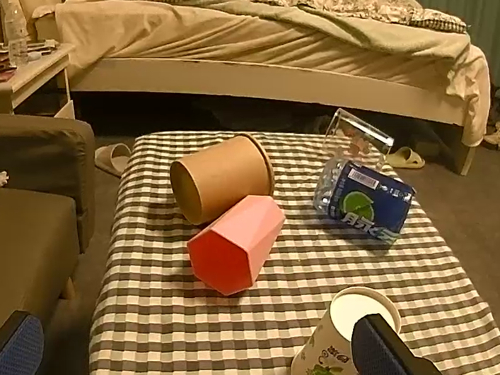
For the pink faceted cup near (236, 245) to have a smaller x coordinate than the blue plastic cup near (366, 204), which way must the x-axis increase across the image: right or left?
Answer:
right
Setting something down next to the pink faceted cup near (236, 245) but not between the blue plastic cup near (366, 204) and the pink faceted cup near (236, 245), which side of the pink faceted cup near (236, 245) should it go, right or left?
Answer:
left
If the items were listed from top to bottom as they appear in the image, would the pink faceted cup near (236, 245) come after the brown paper cup near (220, 175)?
Answer:
yes
